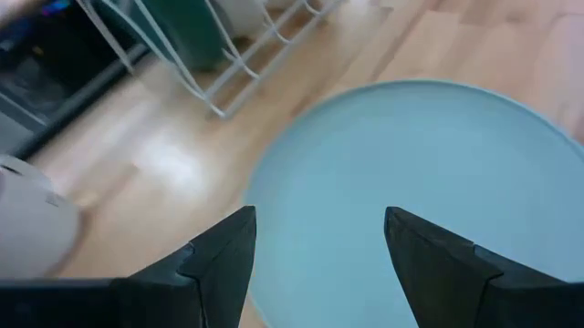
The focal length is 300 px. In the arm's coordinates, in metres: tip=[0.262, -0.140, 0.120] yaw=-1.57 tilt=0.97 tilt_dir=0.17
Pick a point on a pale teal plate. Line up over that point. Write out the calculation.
Pale teal plate: at (411, 173)
Where the gripper would land: (352, 294)
Gap right in the picture ≈ 0.061 m
Gap up in the picture ≈ 0.096 m
Picture right, in the arm's axes = (cos(yaw), sin(yaw)) = (cos(-1.57), sin(-1.57)) = (0.001, -1.000)
Picture up, in the arm's axes = (-sin(yaw), cos(yaw)) = (1.000, 0.001)
Move = gap right × picture right + gap up × picture up = 0.061 × (0.001, -1.000) + 0.096 × (1.000, 0.001) = (0.096, -0.061) m
New position = tip + move = (0.262, -0.140) + (0.096, -0.061) = (0.358, -0.201) m
Length of the move = √(0.096² + (-0.061)²) = 0.114 m
Lined up before moving (within 0.02 m)? 0.114 ≥ 0.02, so no
